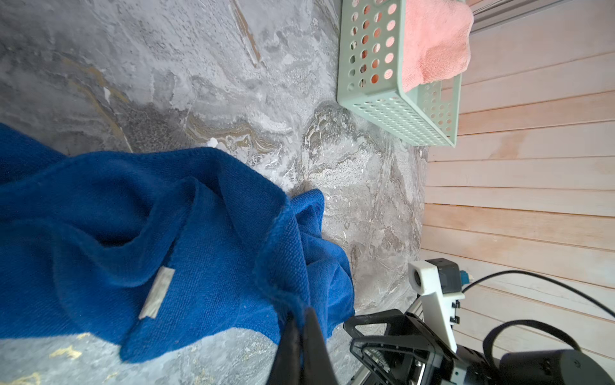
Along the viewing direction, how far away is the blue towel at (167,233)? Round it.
12 centimetres
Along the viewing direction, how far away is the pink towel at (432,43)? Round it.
42 centimetres
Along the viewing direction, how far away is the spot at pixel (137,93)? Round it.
13 centimetres
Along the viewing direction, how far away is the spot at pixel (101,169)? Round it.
11 centimetres
